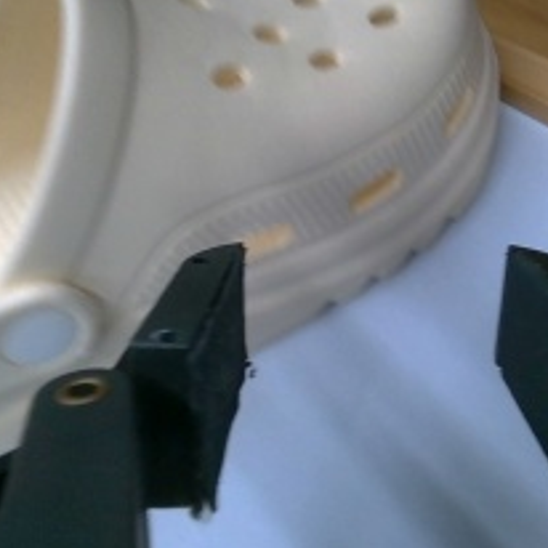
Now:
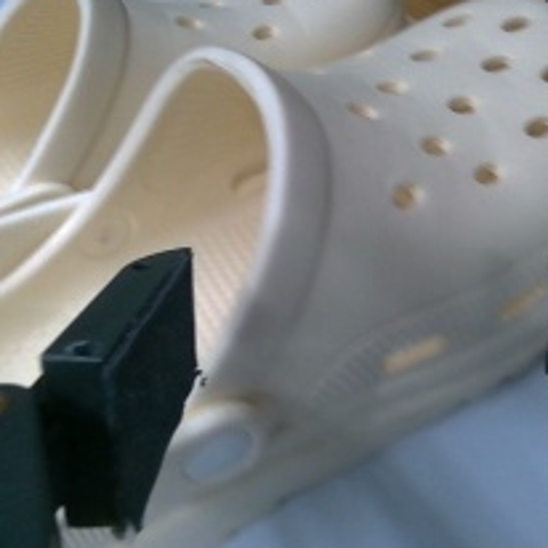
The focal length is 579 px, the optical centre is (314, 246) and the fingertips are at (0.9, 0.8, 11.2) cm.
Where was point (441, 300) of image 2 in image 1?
[275, 184]
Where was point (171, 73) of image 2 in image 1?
out of view
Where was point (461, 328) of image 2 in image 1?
[306, 217]
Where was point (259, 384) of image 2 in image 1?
[77, 266]
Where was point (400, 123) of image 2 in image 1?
[233, 12]
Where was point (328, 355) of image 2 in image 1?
[154, 238]
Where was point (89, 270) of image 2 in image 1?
out of view
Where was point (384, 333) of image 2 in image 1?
[215, 217]
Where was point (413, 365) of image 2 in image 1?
[259, 257]
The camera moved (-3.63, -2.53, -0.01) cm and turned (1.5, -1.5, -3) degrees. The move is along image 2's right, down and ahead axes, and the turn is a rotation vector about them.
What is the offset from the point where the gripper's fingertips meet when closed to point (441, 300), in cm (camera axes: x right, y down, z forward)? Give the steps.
Match in image 1: (275, 184)
Lens distortion: small
Corrected for the turn = (275, 184) rotated by (-1.5, 1.5, 3) degrees = (293, 198)
Shift in x = 293 - 441 = -148 px
Pixels from centre = 293 - 314 = -21 px
Depth = (focal length × move right - pixels from centre × move ahead) / shift = (579 × (-3.63) - (-21) × (-0.01)) / (-148) = (-2101.77 - 0.21) / (-148) = -2101.98 / (-148) = 14.2 cm
Right of the camera = (x - centre x) × depth / focal length = (441 - 314) × 14.2 / 579 = 3.1 cm
Down from the camera = (y - centre y) × depth / focal length = (300 - 246) × 14.2 / 579 = 1.3 cm
Offset = (right, down, depth) - fingertips = (3.1, 1.3, 14.2) - (0.9, 0.8, 11.2) = (2.2, 0.5, 3.0) cm
Would closing now pinch that exact spot? no
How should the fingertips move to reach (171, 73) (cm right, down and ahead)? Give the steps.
Match in image 1: out of view, so can't triangulate
Depth ≈ 15.0 cm
Right of the camera = (x - centre x) × depth / focal length = (171 - 314) × 15.0 / 579 = -3.7 cm
Down from the camera = (y - centre y) × depth / focal length = (73 - 246) × 15.0 / 579 = -4.5 cm
Offset = (right, down, depth) - fingertips = (-3.7, -4.5, 15.0) - (0.9, 0.8, 11.2) = (-4.6, -5.3, 3.8) cm
Would closing now pinch that exact spot? no
